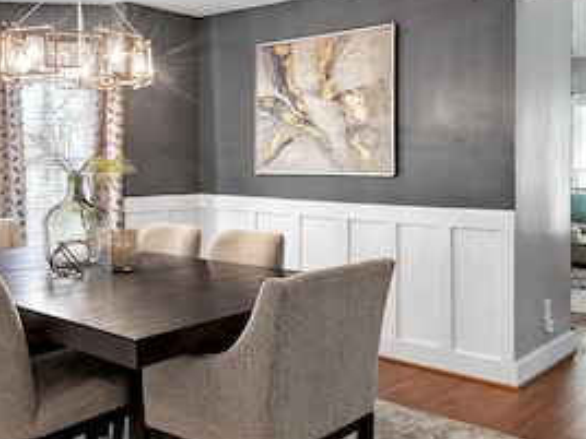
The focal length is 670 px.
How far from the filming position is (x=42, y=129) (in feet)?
17.1

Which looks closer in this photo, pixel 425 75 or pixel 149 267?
pixel 149 267

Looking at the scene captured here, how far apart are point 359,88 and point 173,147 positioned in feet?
5.94

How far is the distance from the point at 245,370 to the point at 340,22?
3044 mm

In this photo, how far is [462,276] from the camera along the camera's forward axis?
12.8 feet

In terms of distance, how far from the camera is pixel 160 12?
5276 mm

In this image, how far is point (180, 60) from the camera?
544cm

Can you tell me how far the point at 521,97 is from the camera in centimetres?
363

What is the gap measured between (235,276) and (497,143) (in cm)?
175

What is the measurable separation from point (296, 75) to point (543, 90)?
1734 millimetres

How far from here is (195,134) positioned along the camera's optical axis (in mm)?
5595

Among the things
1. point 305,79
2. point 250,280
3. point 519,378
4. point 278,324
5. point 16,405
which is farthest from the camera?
point 305,79

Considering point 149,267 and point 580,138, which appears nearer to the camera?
point 149,267

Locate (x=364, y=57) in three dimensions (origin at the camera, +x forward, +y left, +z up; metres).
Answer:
(4.28, -0.47, 1.06)

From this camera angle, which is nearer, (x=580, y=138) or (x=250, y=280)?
(x=250, y=280)

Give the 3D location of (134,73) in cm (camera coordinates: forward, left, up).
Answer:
(315, 71, 68)

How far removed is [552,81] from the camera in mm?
3983

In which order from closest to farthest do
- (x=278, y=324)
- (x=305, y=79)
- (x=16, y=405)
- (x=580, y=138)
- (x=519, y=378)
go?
(x=278, y=324) < (x=16, y=405) < (x=519, y=378) < (x=305, y=79) < (x=580, y=138)

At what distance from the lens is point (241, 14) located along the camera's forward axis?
16.9 feet

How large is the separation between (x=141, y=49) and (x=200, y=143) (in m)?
2.44

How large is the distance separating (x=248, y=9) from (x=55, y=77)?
7.25 feet

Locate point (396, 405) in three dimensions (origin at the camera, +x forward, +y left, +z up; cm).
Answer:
(351, -55, -96)

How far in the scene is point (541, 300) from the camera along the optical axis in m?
3.93
